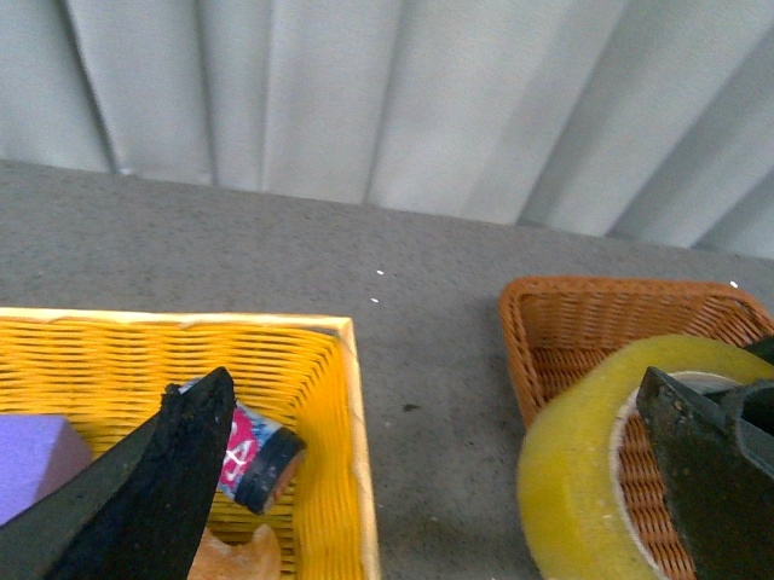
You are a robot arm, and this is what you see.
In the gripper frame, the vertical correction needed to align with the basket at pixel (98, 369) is 122 mm down.
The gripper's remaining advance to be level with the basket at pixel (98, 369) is 158 mm.
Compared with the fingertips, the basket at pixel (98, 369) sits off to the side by 190 mm left.
